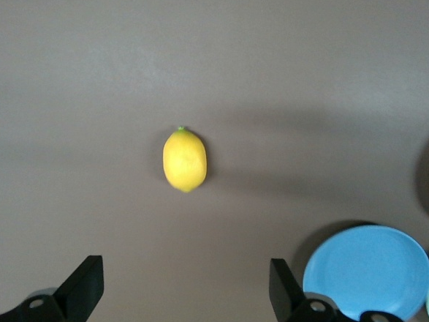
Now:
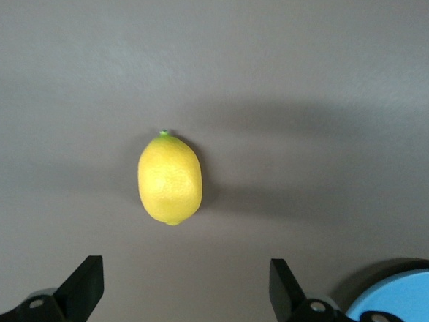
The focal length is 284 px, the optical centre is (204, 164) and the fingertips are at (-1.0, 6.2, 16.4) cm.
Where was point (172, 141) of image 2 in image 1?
[187, 135]
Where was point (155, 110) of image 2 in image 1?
[174, 112]
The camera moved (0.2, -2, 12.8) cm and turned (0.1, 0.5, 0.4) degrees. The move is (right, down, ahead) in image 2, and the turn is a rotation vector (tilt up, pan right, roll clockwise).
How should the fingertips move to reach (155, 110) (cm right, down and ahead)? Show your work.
In image 1: (174, 112)
Lens distortion: small
Without the rotation = (174, 112) rotated by (-0.1, -0.5, -0.4) degrees = (171, 113)
Disparity in x = 171 − 155 = 16 px
Pixels from centre = 171 − 204 = -33 px
Depth = (focal length × move right − pixels from centre × move ahead) / disparity = (284 × 0.2 − (-33) × 12.8) / 16 = (56.8 − (-422.4)) / 16 = 479.2 / 16 = 29.9 cm
Right of the camera = (x − centre x) × depth / focal length = (155 − 204) × 29.9 / 284 = -5.2 cm
Down from the camera = (y − centre y) × depth / focal length = (110 − 164) × 29.9 / 284 = -5.7 cm
Offset = (right, down, depth) − fingertips = (-5.2, -5.7, 29.9) − (-1.0, 6.2, 16.4) = (-4.2, -11.9, 13.5) cm
Is that point where the fingertips would close? no
